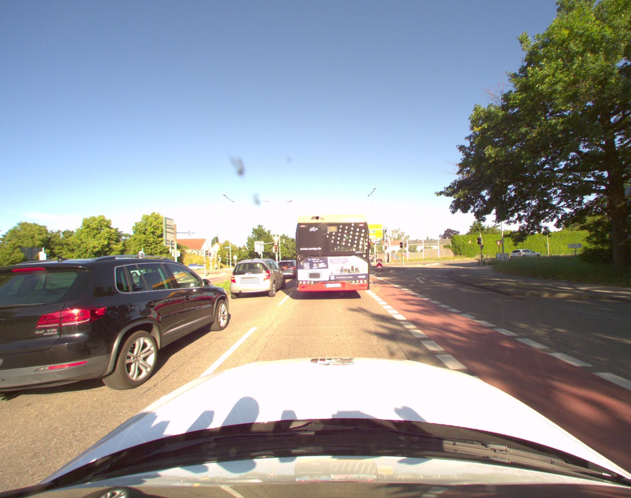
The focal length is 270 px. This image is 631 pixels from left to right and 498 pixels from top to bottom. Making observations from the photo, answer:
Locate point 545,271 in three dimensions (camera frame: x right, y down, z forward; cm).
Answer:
(1182, 112, 1303)

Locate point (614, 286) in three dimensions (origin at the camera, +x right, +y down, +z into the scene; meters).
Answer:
(11.14, 1.36, 9.30)

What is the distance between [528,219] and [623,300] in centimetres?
883

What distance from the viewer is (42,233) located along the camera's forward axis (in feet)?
194

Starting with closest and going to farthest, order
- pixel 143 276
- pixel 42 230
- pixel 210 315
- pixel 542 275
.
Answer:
pixel 143 276, pixel 210 315, pixel 542 275, pixel 42 230

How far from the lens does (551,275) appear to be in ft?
41.4

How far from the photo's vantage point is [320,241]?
9137mm

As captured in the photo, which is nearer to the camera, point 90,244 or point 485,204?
point 485,204

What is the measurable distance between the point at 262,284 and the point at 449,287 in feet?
28.8

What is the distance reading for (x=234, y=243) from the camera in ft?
236

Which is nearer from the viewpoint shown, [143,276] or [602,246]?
[143,276]

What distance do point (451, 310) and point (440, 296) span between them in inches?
110

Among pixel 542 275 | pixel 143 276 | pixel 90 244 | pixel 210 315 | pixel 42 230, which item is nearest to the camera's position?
pixel 143 276

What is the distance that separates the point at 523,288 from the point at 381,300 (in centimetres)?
599

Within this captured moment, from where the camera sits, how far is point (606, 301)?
7381 millimetres

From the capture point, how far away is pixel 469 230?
6917 cm

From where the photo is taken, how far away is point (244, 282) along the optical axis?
422 inches

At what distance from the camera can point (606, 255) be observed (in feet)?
43.8

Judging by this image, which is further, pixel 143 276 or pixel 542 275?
pixel 542 275

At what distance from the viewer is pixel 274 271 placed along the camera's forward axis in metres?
11.5

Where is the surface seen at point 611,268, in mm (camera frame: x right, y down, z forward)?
(13109, 838, 11070)

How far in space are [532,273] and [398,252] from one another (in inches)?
1988

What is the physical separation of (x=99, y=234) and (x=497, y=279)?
69.7 m
